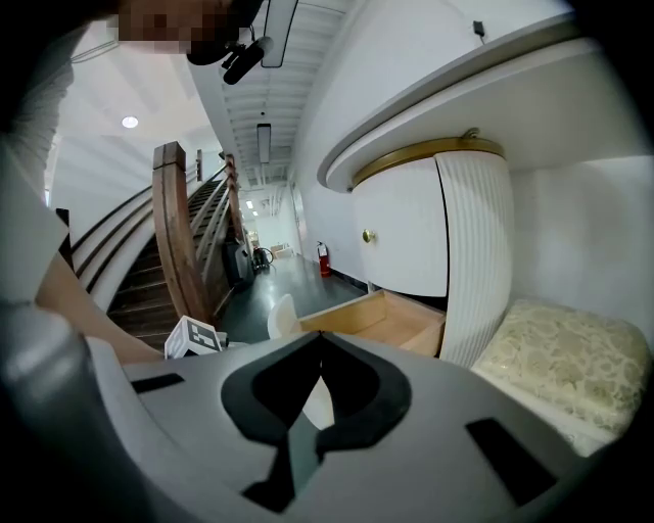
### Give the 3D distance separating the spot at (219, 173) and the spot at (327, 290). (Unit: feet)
About 6.5 ft.

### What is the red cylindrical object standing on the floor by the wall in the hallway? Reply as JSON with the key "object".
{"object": "fire extinguisher"}

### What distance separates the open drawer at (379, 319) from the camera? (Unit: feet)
About 1.5 ft.

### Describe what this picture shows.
A gripper's wide-angle view shows a white cabinet with a pulled-out wooden drawer beside a patterned cushion, with a staircase and a long hallway in the background.

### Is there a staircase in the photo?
Yes, on the left side.

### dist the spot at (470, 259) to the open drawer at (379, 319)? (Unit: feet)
About 1.1 ft.

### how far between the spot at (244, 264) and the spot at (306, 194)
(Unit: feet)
About 5.0 ft.

